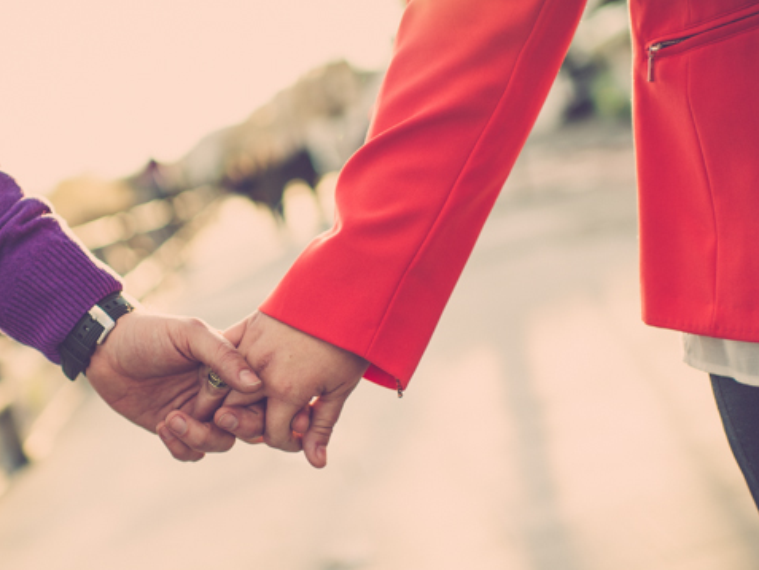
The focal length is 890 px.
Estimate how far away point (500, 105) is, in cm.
52.7
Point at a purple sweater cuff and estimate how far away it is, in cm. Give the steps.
Pixel: (50, 292)
Opposite edges: (8, 335), (86, 250)
Span in pixels = sqrt((86 - 8)**2 + (335 - 250)**2) = 115 px
Actual span ~ 7.3 cm
Depth = focal length * actual span / span in pixels = 890 * 7.3 / 115 = 56.5 cm
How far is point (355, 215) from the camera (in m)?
0.540
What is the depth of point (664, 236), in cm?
50.0
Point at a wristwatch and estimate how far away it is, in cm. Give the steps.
Pixel: (91, 333)
Opposite edges: (64, 371), (121, 293)
Span in pixels = sqrt((121 - 64)**2 + (371 - 293)**2) = 97 px
Actual span ~ 6.4 cm
Depth = focal length * actual span / span in pixels = 890 * 6.4 / 97 = 58.7 cm
